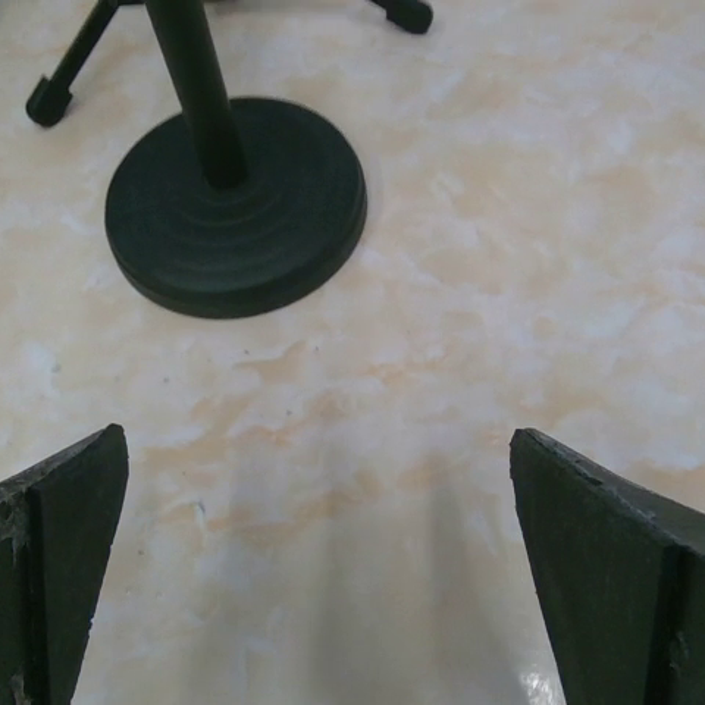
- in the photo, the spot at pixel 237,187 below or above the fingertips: above
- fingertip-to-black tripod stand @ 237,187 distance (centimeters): 14.1
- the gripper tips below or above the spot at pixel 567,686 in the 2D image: above
